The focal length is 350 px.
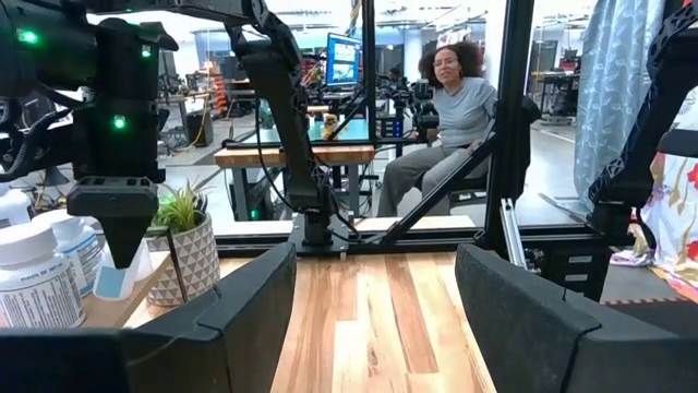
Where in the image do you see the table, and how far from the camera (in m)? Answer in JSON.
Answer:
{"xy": [371, 317], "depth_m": 0.544}

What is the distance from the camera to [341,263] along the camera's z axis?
69.9 centimetres

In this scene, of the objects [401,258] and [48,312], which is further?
[401,258]

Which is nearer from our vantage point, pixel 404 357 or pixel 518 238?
pixel 404 357

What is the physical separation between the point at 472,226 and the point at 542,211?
2574 mm

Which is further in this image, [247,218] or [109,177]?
[247,218]

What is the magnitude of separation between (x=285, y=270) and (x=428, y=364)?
427 millimetres

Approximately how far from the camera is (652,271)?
7.149 ft

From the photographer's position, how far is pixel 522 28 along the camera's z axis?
579 mm

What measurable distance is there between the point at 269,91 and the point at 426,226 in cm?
45.0

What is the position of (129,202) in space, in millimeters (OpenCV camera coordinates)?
(-180, 2, 283)

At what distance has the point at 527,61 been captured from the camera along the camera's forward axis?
23.46 inches

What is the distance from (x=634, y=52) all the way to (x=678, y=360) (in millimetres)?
3087

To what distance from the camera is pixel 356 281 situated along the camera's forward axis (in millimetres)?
638

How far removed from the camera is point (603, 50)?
253.3 cm

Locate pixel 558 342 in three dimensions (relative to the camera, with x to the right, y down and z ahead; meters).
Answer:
(0.037, 0.026, 0.063)

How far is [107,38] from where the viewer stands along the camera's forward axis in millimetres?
232

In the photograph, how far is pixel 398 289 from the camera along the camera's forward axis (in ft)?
1.99
